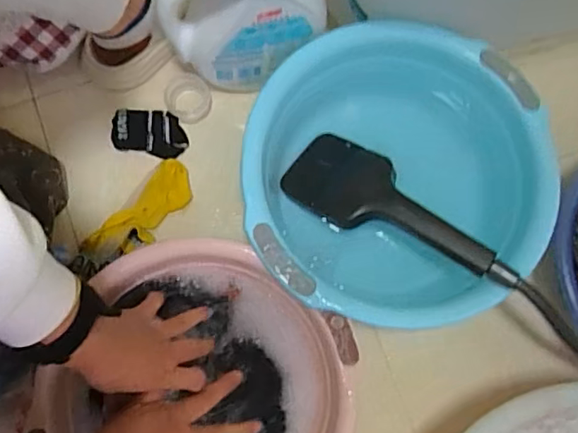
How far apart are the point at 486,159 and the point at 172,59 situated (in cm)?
38.4

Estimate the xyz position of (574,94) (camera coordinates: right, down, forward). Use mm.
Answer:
(361, -155, 699)

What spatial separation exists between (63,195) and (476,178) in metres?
0.468

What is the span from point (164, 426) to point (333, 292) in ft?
0.645

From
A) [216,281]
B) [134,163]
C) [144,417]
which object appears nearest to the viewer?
[144,417]

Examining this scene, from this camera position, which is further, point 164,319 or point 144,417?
point 164,319

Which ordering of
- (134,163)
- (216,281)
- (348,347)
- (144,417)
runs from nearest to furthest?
1. (144,417)
2. (348,347)
3. (216,281)
4. (134,163)

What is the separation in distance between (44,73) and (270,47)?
289 mm

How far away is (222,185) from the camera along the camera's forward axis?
2.326 ft

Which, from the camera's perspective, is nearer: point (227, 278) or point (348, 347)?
point (348, 347)

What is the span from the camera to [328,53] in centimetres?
60.0

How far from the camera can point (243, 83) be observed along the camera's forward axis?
26.14 inches

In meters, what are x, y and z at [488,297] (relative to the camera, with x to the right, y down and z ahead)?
(0.192, 0.078, 0.533)

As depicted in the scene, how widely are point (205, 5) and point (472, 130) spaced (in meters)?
0.314

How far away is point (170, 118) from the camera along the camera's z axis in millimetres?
657

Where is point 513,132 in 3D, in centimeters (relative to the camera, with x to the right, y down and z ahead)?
(24.0, -9.0, 59.3)

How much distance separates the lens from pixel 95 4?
1.604ft

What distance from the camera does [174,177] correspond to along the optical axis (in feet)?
2.147

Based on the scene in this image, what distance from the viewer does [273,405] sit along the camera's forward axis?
569mm

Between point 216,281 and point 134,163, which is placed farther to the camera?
point 134,163

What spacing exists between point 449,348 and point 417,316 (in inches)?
5.34

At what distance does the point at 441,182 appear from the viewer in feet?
2.074

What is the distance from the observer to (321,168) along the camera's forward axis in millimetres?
630
